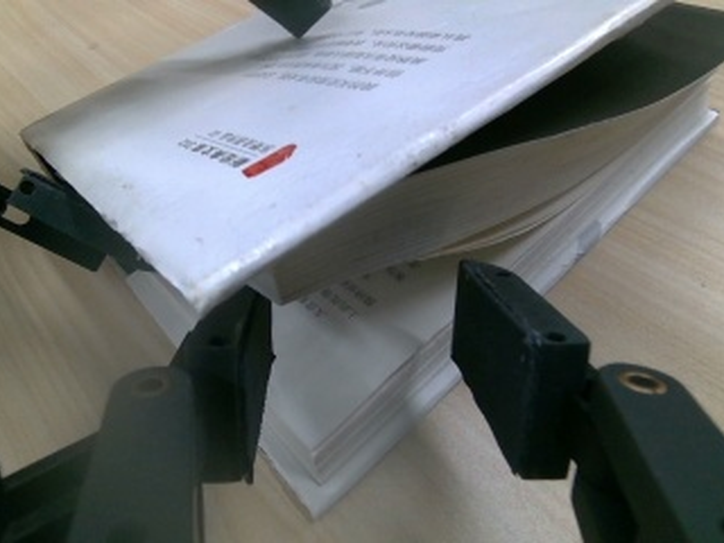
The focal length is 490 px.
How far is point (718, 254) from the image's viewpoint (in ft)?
0.546

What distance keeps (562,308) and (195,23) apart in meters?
0.232

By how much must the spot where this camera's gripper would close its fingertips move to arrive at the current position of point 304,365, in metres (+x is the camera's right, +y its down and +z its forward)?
(-0.014, 0.017, 0.009)

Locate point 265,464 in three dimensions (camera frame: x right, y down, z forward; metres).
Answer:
(-0.025, 0.051, 0.127)

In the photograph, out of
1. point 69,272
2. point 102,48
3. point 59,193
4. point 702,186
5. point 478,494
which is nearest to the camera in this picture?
point 59,193

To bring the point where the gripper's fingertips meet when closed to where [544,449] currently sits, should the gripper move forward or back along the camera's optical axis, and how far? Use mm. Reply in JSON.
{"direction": "back", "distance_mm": 38}

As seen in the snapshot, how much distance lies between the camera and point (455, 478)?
126mm

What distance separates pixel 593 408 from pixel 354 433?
6.9 centimetres

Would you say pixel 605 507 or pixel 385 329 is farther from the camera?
pixel 385 329

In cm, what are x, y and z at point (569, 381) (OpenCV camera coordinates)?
(2.9, 1.5, 7.1)

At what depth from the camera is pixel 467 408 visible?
13.7 centimetres

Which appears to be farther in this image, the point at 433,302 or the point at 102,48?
the point at 102,48

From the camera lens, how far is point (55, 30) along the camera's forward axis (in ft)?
0.843

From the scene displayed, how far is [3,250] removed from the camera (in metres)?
0.170

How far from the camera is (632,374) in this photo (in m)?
0.069

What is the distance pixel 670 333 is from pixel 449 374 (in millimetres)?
69

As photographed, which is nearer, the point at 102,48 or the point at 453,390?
the point at 453,390

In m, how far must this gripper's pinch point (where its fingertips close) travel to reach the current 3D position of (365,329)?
0.016

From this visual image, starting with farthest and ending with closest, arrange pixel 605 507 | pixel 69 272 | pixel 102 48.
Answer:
pixel 102 48
pixel 69 272
pixel 605 507

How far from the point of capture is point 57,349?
0.147 metres

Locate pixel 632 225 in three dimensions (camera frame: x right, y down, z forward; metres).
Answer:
(0.091, -0.016, 0.174)

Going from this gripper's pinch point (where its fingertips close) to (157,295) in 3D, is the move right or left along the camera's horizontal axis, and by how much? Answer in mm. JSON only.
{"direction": "left", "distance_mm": 67}

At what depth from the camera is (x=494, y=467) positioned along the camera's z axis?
0.128 m

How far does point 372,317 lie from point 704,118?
16.4 cm

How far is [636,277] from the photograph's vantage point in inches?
6.36

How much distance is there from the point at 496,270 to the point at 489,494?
0.064m
